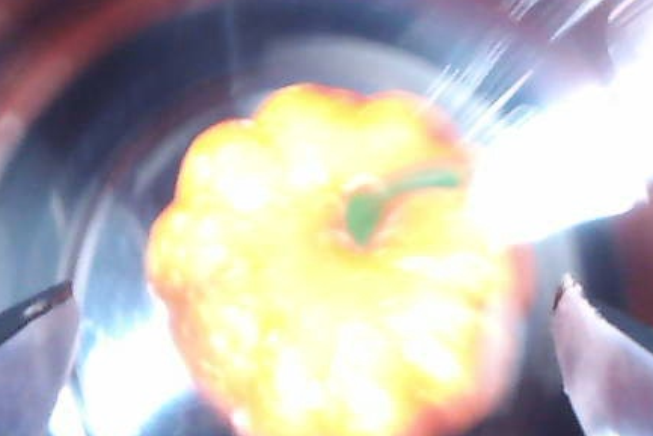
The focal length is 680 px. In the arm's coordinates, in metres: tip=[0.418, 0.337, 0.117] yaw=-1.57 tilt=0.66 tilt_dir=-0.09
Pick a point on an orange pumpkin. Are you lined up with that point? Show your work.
Orange pumpkin: at (278, 219)
Where the gripper would land, going straight down: (317, 301)
Error right in the image ≈ -0.009 m
Error up in the image ≈ 0.015 m
Image right, in the arm's axes = (cos(yaw), sin(yaw)) = (cos(-1.57), sin(-1.57)) = (0.001, -1.000)
Image up, in the arm's axes = (-sin(yaw), cos(yaw)) = (1.000, 0.001)
Move = error right × image right + error up × image up = -0.009 × (0.001, -1.000) + 0.015 × (1.000, 0.001) = (0.015, 0.009) m
New position = tip + move = (0.418, 0.337) + (0.015, 0.009) = (0.433, 0.346) m
Length of the move = √(0.015² + 0.009²) = 0.017 m
Lined up (within 0.02 m)? 0.017 < 0.02, so yes
